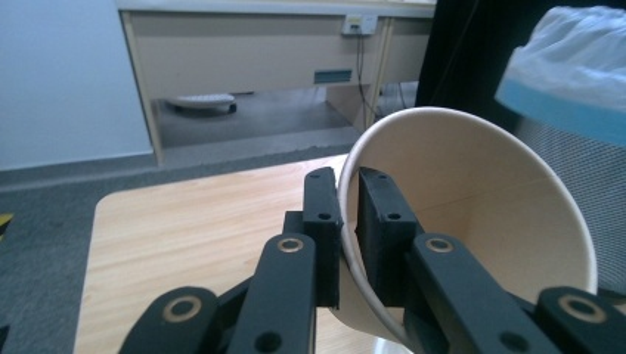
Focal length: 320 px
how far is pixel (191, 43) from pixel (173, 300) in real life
Approximately 145.2 centimeters.
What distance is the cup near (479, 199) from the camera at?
16.4 centimeters from the camera.
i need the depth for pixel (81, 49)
Depth: 114.8 centimeters.
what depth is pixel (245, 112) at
The depth is 204.6 centimeters.
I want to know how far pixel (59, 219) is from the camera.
Pixel (59, 219) sits about 117.8 centimeters away.
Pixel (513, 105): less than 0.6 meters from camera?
yes
